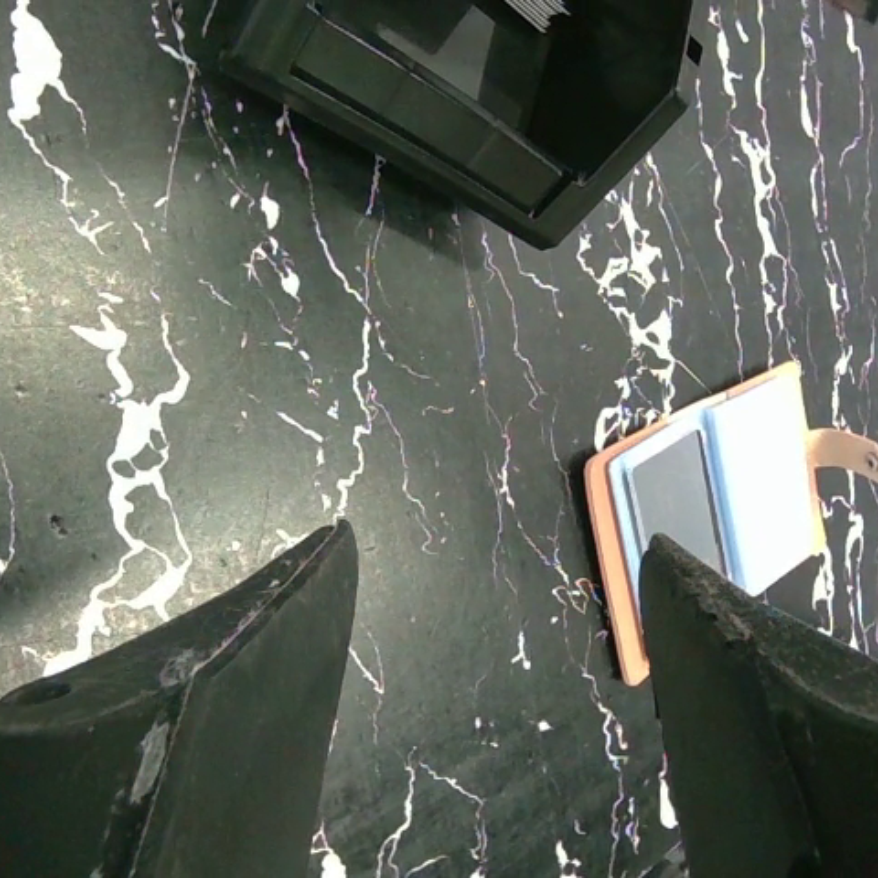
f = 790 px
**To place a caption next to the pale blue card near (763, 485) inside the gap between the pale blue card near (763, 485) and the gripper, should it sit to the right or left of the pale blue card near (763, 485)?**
left

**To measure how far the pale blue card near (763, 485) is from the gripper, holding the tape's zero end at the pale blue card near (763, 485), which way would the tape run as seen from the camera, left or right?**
left

